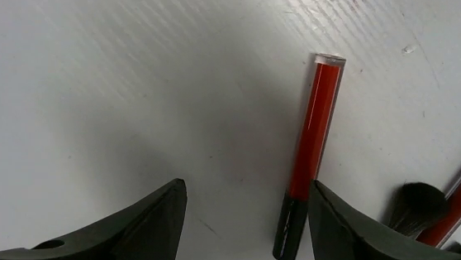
On which side, left or right, of the fingers is the small black brush near 420,204?
=> right
please estimate depth for the small black brush near 420,204
Answer in centimetres.
=> 16.3
